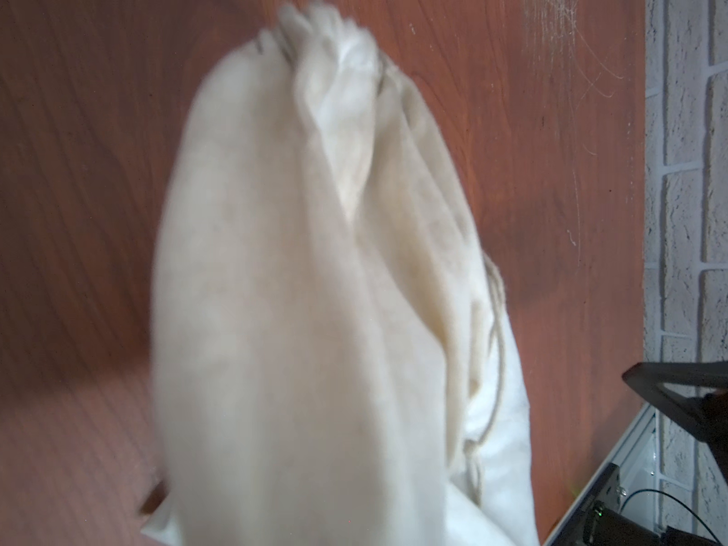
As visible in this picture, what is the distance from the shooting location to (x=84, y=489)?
0.379 ft

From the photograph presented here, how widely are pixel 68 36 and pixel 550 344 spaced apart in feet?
1.332

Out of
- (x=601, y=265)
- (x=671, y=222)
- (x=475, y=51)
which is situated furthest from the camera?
(x=671, y=222)

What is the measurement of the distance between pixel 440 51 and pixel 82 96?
0.209m

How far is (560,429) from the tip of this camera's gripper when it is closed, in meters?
0.361

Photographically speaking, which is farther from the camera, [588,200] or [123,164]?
[588,200]

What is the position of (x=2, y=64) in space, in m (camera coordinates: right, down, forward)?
(-0.121, -0.066, 0.103)

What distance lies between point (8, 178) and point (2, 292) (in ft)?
0.120

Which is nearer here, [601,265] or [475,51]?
[475,51]

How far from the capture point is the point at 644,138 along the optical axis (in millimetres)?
468

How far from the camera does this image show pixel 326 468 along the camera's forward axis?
0.086m

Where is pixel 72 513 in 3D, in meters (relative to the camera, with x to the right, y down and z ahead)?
(-0.112, 0.087, 0.114)

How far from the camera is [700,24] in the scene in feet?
1.465

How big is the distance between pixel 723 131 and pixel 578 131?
0.952ft

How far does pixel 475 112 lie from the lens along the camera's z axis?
0.245m

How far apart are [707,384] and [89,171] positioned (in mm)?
311

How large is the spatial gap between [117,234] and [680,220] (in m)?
0.710

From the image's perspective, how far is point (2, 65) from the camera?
103 mm

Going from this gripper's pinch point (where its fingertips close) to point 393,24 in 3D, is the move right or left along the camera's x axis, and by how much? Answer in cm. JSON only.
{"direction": "right", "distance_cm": 2.0}

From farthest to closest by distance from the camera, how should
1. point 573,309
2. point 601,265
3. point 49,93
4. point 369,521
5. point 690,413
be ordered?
point 601,265 > point 573,309 > point 690,413 > point 49,93 > point 369,521

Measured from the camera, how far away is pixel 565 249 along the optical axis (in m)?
0.340

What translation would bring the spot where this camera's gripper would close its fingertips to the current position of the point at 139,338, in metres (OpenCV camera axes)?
(-0.092, -0.028, 0.031)

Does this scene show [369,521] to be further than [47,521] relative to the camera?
No

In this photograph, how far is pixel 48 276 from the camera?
0.359 feet

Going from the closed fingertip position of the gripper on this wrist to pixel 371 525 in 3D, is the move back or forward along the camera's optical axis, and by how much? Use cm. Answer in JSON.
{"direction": "back", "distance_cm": 2.6}

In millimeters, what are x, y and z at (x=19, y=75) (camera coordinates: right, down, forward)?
(-118, -63, 105)

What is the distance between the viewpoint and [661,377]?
0.174 m
